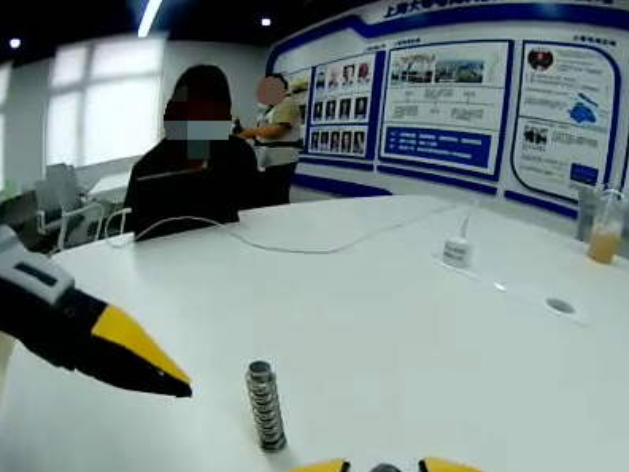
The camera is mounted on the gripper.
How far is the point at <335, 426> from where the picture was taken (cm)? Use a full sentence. The depth of the point at <335, 426> is 18.0 centimetres.
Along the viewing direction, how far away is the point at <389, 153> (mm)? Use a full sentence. From the viewpoint of this photo, the point at <389, 153> is 2881 millimetres away.
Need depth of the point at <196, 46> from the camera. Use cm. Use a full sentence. The distance from the camera to the point at <196, 46> is 404.3 centimetres.
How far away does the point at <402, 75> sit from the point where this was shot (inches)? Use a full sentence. Measured from the camera, the point at <402, 75> is 103.2 inches away.
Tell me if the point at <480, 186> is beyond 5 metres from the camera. No.
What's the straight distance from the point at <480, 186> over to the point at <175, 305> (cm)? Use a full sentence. A string stretched from the point at <480, 186> to the point at <175, 305> would measure 231.8 centimetres.
